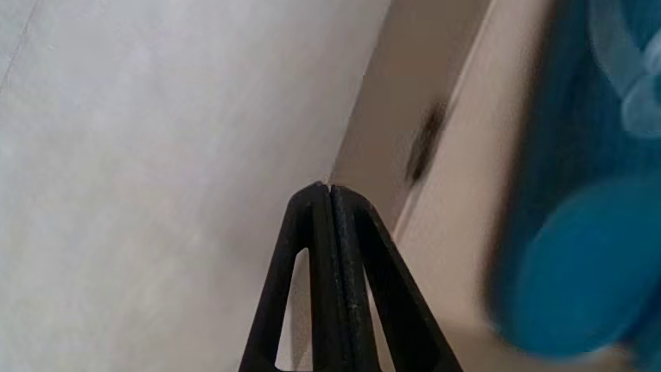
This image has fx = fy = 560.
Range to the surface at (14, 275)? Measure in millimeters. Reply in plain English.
Estimated at 366 mm.

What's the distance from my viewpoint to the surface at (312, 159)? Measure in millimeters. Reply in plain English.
Maybe 350 mm.

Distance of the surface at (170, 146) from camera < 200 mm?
nope

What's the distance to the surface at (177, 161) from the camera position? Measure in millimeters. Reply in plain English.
Around 352 mm.

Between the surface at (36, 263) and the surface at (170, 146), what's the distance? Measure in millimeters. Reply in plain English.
The distance is about 128 mm.

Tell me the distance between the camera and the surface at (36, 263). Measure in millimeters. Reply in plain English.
Maybe 365 mm.

